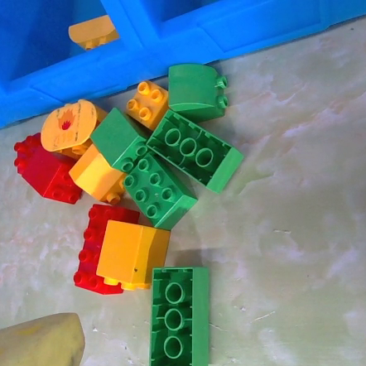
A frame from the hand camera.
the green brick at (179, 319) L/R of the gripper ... left
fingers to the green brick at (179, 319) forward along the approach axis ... 8.5cm
